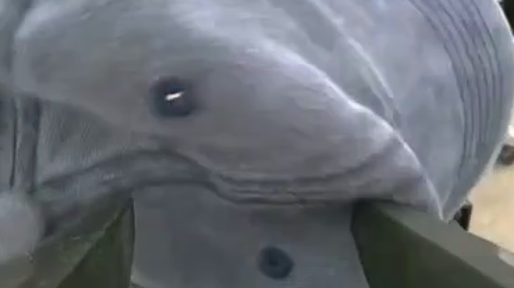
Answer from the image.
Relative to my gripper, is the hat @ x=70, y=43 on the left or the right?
left

